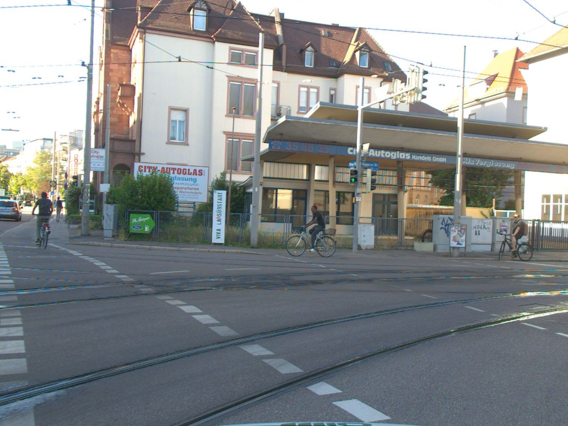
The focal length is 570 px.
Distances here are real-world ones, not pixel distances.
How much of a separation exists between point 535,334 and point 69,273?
9.31m

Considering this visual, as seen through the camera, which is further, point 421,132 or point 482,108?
point 482,108

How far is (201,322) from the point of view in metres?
7.49

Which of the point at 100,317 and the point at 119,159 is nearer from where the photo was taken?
the point at 100,317

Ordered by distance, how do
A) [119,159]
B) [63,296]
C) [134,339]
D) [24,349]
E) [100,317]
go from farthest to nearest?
[119,159], [63,296], [100,317], [134,339], [24,349]

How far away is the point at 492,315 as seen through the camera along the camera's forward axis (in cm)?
907

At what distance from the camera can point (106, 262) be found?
14.5 meters

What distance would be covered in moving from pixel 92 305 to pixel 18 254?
29.7 ft

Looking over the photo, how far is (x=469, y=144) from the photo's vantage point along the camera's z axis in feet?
84.8

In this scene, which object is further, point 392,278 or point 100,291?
point 392,278

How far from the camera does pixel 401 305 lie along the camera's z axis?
9634mm

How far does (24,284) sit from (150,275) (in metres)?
2.80

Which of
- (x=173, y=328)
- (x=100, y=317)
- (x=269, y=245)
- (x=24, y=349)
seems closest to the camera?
(x=24, y=349)

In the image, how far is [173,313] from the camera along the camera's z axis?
7.97 metres

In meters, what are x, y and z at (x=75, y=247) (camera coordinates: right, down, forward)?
(-7.22, 1.16, 19.97)

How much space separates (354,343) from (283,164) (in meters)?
28.7

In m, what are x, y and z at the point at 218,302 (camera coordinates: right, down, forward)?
(-1.02, 1.33, 8.96)

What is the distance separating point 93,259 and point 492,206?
35947mm

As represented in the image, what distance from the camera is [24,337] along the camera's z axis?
20.8 ft

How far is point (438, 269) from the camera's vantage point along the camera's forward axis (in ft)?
53.0

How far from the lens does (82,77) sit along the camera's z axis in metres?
26.3

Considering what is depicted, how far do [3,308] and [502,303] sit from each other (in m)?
8.28

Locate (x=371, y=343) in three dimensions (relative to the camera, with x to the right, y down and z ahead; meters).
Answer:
(1.03, 1.47, 6.74)
